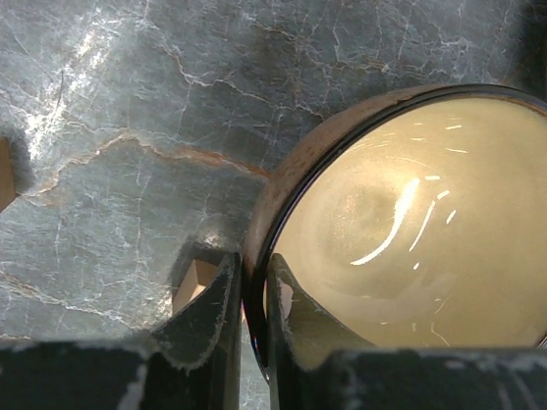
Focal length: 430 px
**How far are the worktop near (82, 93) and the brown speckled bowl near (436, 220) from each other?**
Somewhere around 153 mm.

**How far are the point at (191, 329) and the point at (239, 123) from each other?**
Somewhere around 109 mm.

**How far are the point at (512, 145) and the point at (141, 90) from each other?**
Somewhere around 138 mm.

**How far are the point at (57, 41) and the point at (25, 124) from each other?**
Somewhere around 33 mm.

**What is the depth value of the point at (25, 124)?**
I'd say 155 mm.

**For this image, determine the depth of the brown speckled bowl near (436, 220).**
Looks like 187 mm.

